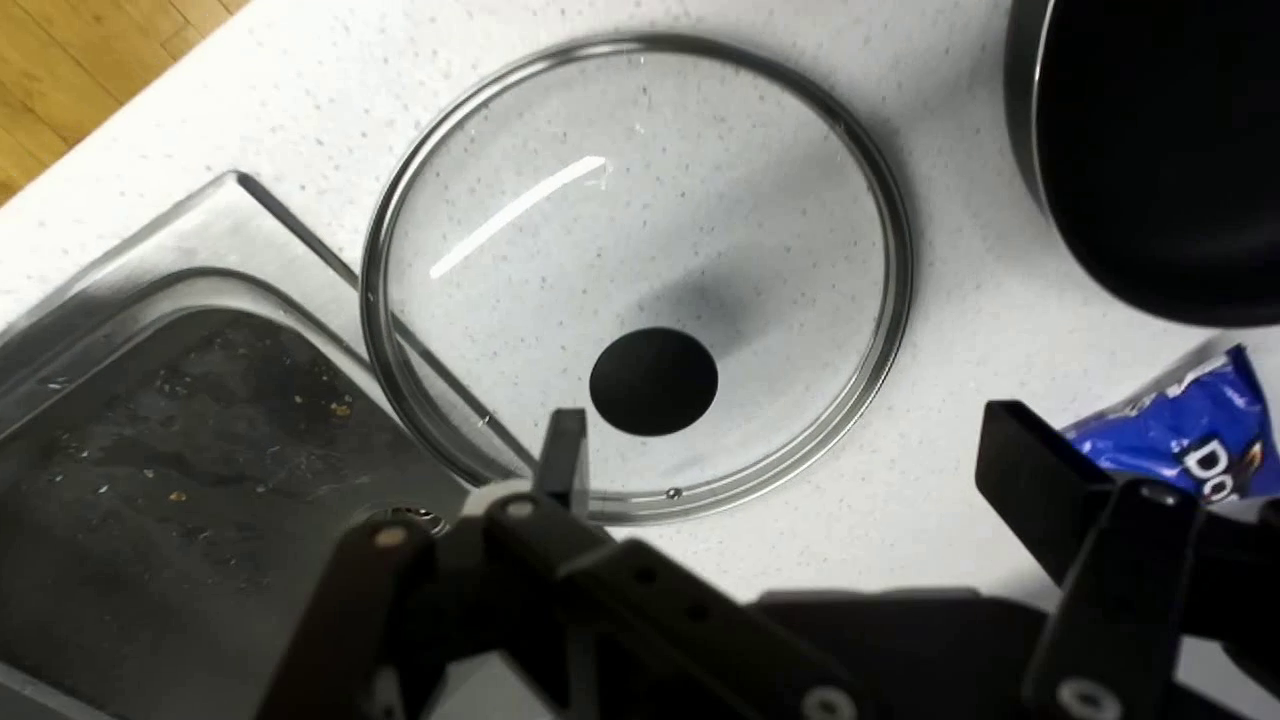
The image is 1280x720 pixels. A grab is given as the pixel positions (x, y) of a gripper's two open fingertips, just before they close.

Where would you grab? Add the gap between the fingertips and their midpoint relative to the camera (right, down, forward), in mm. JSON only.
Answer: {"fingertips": [[566, 362], [730, 337]], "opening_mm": 80, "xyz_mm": [1, -1, 352]}

